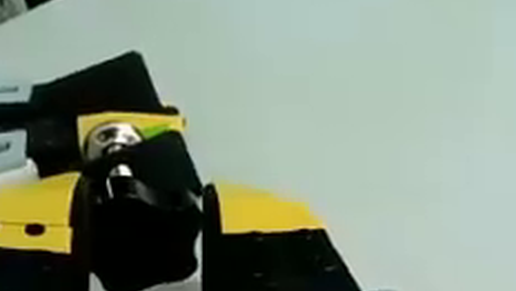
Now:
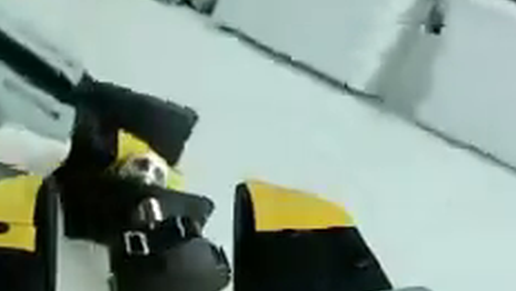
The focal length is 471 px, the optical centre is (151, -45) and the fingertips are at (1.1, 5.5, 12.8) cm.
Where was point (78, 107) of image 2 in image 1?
[39, 123]
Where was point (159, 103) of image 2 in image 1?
[100, 68]
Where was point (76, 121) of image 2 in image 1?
[28, 139]
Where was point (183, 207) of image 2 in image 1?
[150, 155]
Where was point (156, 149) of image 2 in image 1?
[123, 108]
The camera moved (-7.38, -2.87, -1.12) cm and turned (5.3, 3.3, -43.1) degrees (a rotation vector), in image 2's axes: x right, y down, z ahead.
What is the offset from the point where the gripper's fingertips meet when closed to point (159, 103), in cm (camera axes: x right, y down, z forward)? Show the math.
Match in image 1: (100, 68)
Lens distortion: small
Without the rotation = (100, 68) rotated by (-5.3, -3.3, 43.1) degrees = (-8, 35)
Shift in x = -8 - 159 = -167 px
Pixels from centre = -8 - 151 = -159 px
Depth = (focal length * move right - pixels from centre * move ahead) / shift = (471 * (-7.38) - (-159) * (-1.12)) / (-167) = (-3475.98 - 178.08) / (-167) = -3654.06 / (-167) = 21.9 cm
Right of the camera ≈ 0.4 cm
Down from the camera ≈ 7.1 cm
Offset = (right, down, depth) - fingertips = (0.4, 7.1, 21.9) - (1.1, 5.5, 12.8) = (-0.7, 1.6, 9.1) cm
Would closing now pinch that exact spot? no
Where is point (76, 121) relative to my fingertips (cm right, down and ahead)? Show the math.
Match in image 1: (28, 139)
Lens distortion: too large to triangulate
Depth ≈ 18.2 cm
Right of the camera ≈ -3.0 cm
Down from the camera ≈ 6.7 cm
Offset = (right, down, depth) - fingertips = (-3.0, 6.7, 18.2) - (1.1, 5.5, 12.8) = (-4.1, 1.2, 5.4) cm
Would closing now pinch that exact spot? no
